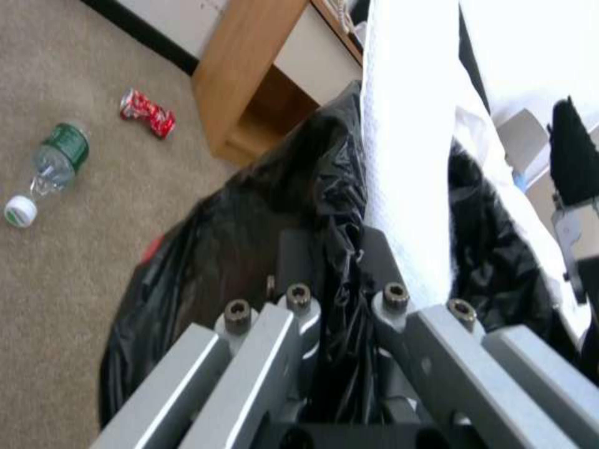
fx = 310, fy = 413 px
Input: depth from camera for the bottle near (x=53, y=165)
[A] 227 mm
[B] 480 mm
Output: [B] 480 mm
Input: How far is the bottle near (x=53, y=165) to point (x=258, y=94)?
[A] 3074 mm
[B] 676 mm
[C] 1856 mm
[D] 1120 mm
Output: [B] 676 mm
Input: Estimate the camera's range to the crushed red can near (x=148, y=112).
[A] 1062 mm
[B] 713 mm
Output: [B] 713 mm
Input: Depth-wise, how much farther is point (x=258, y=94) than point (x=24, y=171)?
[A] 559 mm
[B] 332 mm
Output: [A] 559 mm
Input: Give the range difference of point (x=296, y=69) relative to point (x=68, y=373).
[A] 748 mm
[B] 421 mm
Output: [B] 421 mm
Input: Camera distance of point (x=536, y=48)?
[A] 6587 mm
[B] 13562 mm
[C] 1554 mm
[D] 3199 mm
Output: [C] 1554 mm
